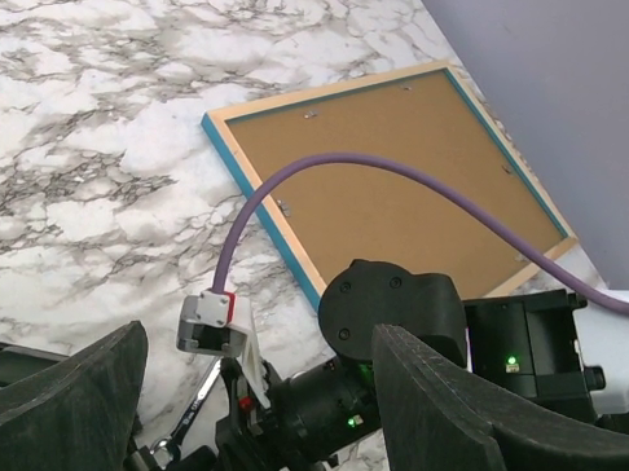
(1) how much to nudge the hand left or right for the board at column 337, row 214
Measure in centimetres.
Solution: About 6.5 centimetres to the right.
